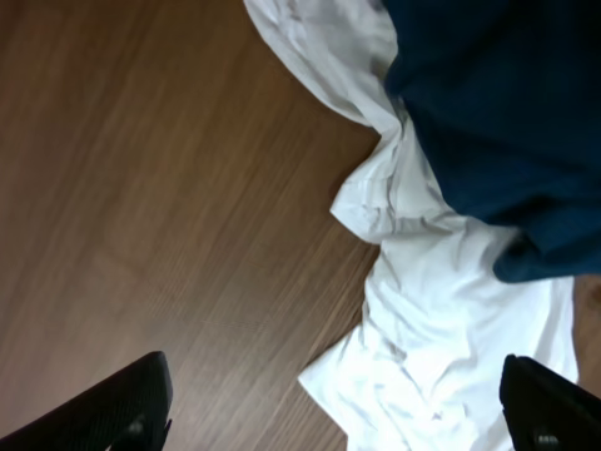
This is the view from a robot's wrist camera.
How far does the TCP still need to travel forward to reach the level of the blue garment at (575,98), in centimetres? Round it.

19 centimetres more.

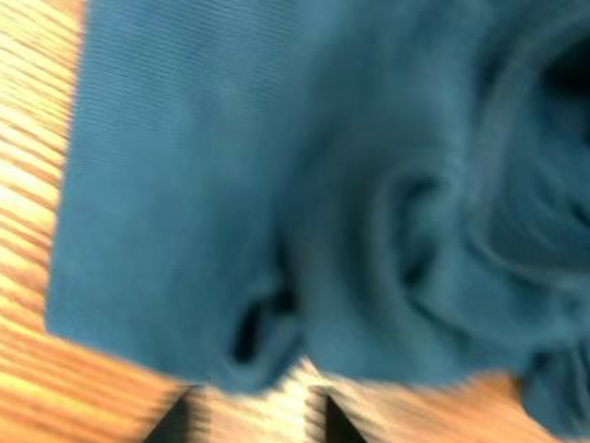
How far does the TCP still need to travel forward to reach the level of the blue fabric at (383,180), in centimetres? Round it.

9 centimetres more.

